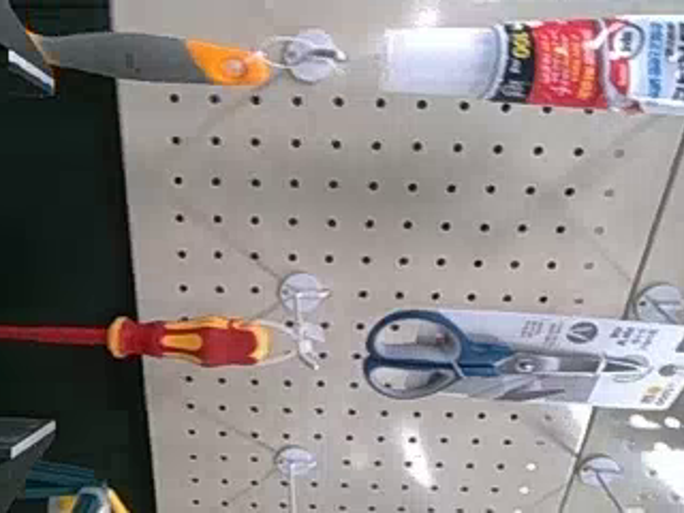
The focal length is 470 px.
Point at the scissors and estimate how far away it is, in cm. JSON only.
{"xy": [411, 368], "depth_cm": 29.7}
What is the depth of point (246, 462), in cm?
43.7
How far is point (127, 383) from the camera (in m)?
0.428
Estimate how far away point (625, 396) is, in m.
0.303
